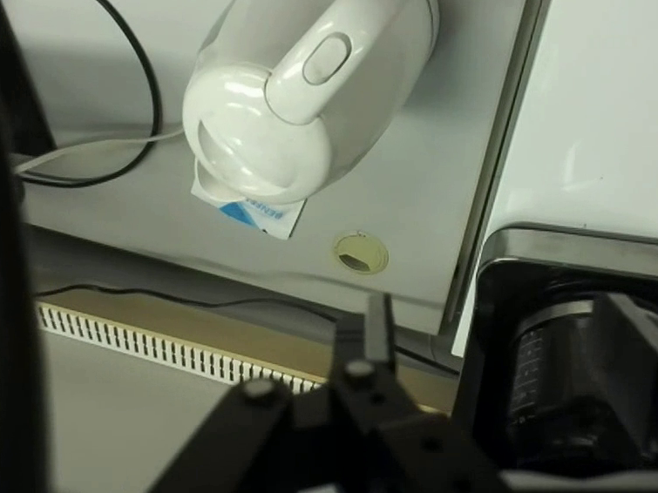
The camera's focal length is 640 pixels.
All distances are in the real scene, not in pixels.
Prompt: If I drew a straight line from point (400, 273) to point (283, 397), how long would it be?
Response: Straight line: 73.1 centimetres.

Prompt: What's the range from the camera to point (91, 430)?
Response: Point (91, 430) sits about 78.0 centimetres away.

Prompt: From the camera, how far is point (43, 71)?
Response: 84.4 centimetres from the camera.

Prompt: Say which is nearer to the lens: point (400, 273) or point (615, 239).
Response: Point (615, 239), I think.

Prompt: What distance separates point (43, 71) from point (315, 61)?
Response: Best guess: 56.0 centimetres.

